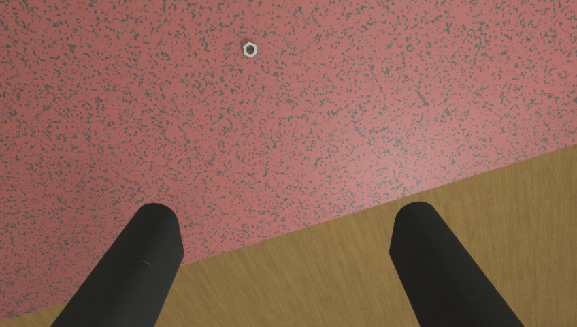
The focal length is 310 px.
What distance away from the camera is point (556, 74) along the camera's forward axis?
1.063 ft

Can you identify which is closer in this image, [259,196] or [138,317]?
[138,317]

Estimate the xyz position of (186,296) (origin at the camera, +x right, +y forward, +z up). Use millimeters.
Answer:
(-555, 1670, -718)

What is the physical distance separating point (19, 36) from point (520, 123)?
0.533 meters

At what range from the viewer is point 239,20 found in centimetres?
30.0

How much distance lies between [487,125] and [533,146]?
6.5 centimetres

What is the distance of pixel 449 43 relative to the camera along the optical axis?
0.311m

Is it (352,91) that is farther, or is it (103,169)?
(103,169)

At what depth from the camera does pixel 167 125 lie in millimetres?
341

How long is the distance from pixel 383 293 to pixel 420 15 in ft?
5.477

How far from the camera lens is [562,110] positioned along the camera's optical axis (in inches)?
13.35

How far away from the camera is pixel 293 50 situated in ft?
1.022

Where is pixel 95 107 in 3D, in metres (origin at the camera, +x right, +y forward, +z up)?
(-0.208, 0.332, 0.061)

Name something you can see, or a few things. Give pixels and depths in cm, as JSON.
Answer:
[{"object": "nut", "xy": [245, 50], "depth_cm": 30.5}]

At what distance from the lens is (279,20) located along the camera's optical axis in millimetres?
301

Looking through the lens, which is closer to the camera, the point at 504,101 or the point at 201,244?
the point at 504,101

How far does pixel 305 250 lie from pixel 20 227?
1295 millimetres

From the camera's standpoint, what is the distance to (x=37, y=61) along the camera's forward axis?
313mm
